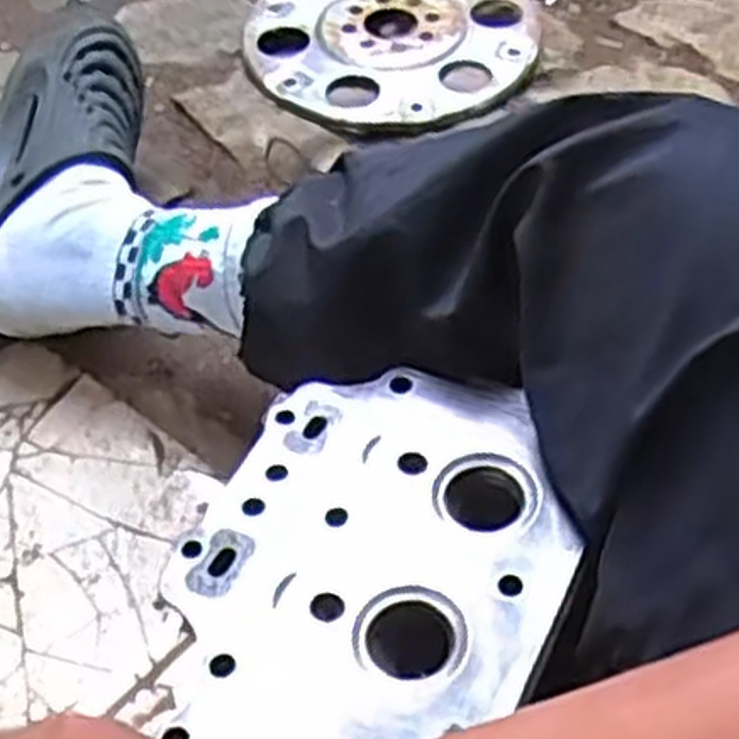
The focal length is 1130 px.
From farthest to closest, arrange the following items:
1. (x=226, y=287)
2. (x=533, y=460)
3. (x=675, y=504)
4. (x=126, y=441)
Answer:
(x=126, y=441) → (x=226, y=287) → (x=533, y=460) → (x=675, y=504)

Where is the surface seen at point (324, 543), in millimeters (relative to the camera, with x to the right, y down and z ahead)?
(-21, 81, 532)

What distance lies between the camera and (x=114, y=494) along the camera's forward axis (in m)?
0.722

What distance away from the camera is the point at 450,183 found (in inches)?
22.13

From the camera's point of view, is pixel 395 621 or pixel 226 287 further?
pixel 226 287

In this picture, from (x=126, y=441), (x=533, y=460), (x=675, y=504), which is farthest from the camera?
(x=126, y=441)

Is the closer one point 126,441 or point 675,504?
point 675,504

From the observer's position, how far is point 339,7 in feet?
3.427

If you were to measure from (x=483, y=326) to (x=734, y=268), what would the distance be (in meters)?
0.132

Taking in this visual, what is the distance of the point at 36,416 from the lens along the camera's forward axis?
0.759 m

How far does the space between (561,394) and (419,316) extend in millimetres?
88

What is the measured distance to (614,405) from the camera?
0.501 metres

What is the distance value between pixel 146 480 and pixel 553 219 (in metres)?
0.330

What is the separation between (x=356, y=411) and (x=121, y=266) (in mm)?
214

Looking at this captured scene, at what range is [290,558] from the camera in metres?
0.528

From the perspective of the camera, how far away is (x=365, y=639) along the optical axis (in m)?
0.498

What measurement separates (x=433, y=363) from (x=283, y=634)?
0.164 metres

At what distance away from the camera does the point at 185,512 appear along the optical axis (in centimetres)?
71.0

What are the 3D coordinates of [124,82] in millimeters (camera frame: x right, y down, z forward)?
(-181, -213, 840)

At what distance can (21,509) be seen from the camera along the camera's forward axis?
0.716m

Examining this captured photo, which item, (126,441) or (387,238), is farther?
(126,441)

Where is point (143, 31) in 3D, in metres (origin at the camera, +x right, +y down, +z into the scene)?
(-0.209, -0.313, 1.048)

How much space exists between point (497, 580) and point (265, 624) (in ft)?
0.346
